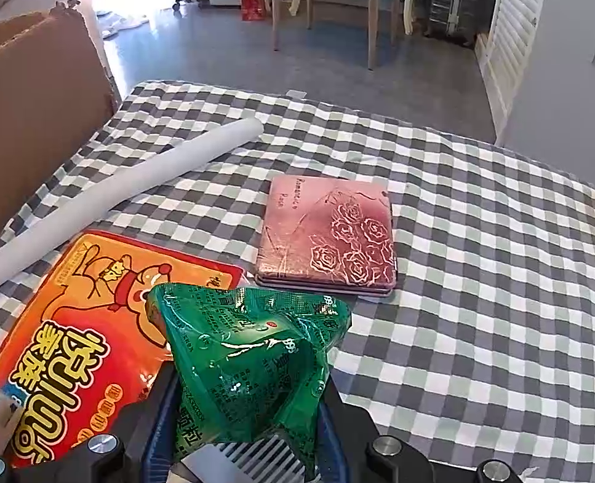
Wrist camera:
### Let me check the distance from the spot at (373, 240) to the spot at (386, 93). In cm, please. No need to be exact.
Roughly 135 cm.

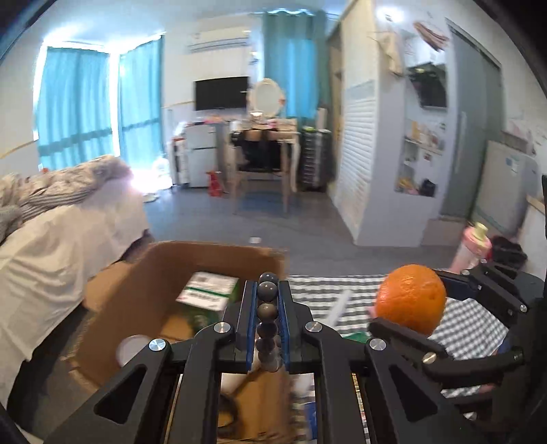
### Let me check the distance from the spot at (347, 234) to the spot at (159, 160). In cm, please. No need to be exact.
Roughly 245 cm.

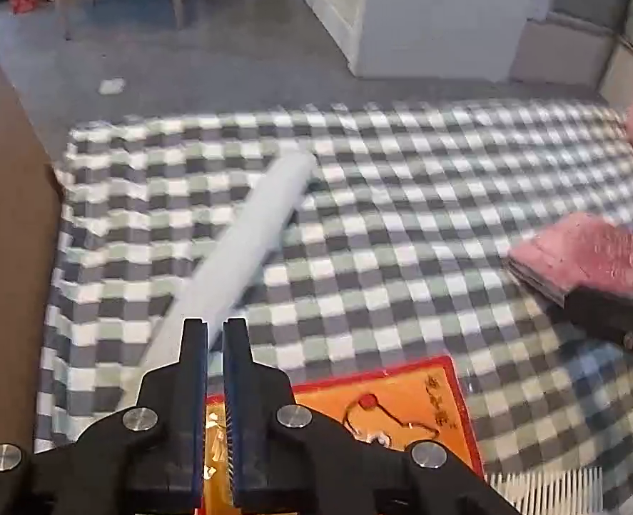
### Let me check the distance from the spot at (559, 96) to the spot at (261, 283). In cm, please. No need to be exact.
Roughly 168 cm.

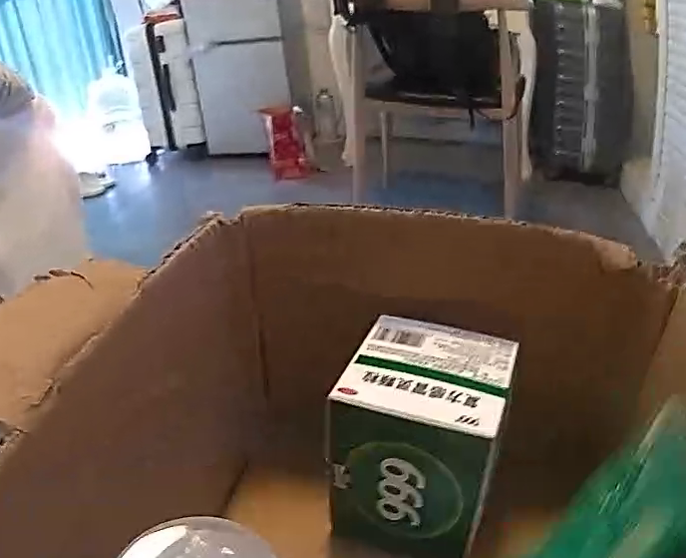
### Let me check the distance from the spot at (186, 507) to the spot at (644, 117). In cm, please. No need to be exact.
Roughly 222 cm.

